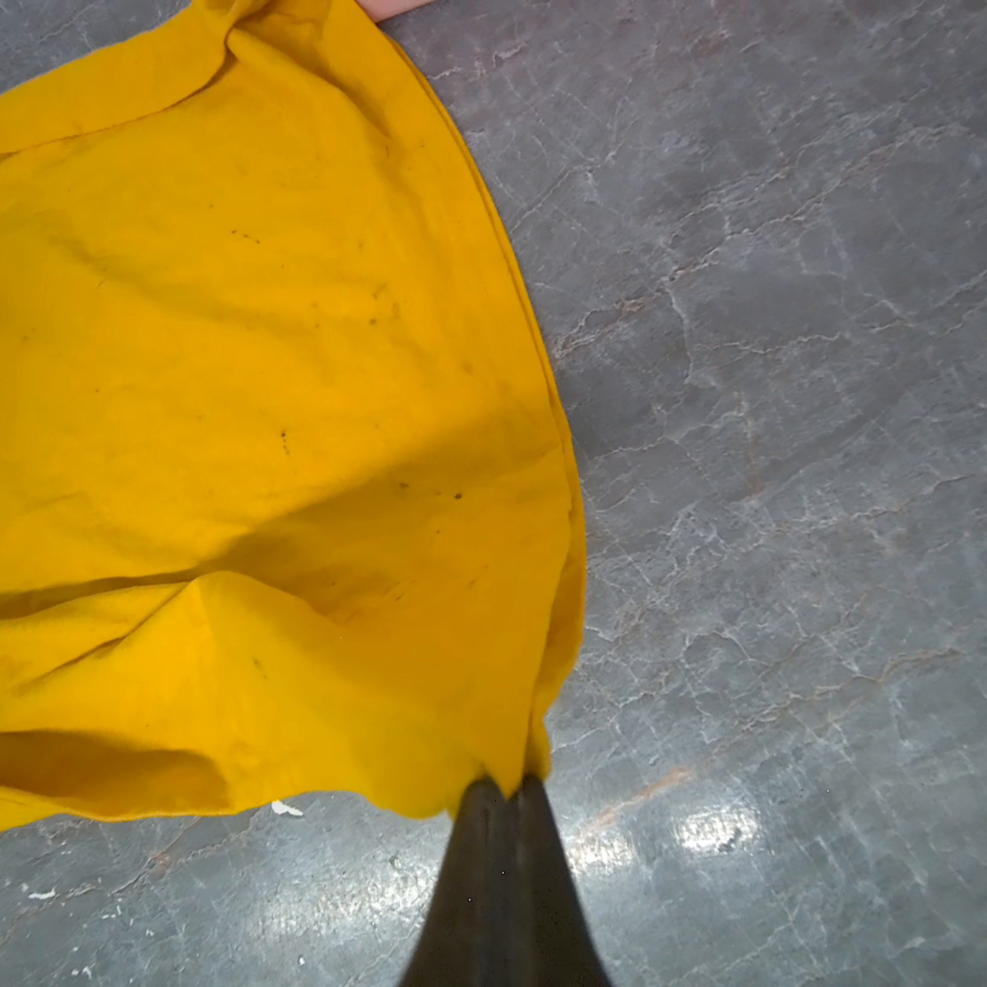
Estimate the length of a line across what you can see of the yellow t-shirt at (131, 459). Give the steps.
Actual size ≈ 33.5 cm
Opposite edges: (90, 56), (167, 813)
Apparent size = √((167 − 90)² + (813 − 56)²) = 761 px
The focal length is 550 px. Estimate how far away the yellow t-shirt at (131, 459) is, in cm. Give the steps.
Distance from the camera = focal length × actual size / apparent size = 550 × 33.5 / 761 = 24.2 cm
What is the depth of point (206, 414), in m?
0.258
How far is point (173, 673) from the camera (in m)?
0.244
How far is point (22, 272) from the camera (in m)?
0.275
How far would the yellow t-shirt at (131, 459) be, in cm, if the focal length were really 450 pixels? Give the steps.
Distance from the camera = focal length × actual size / apparent size = 450 × 33.5 / 761 = 19.8 cm
